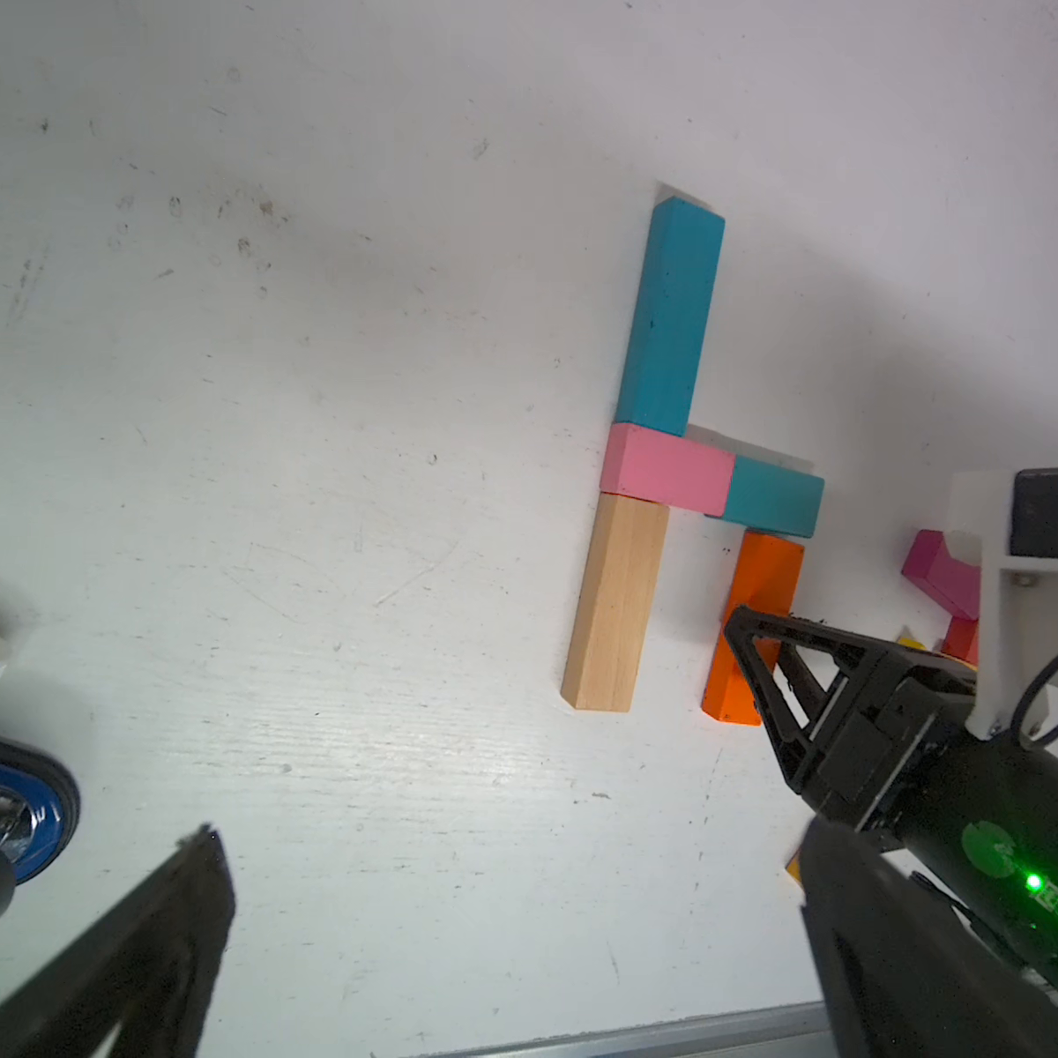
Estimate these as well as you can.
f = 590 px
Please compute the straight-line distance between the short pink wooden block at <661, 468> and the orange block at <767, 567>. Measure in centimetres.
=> 8.4 centimetres
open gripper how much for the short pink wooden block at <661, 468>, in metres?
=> 0.028 metres
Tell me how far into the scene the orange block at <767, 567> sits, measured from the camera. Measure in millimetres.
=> 297 millimetres
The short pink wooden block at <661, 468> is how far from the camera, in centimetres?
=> 25.9 centimetres
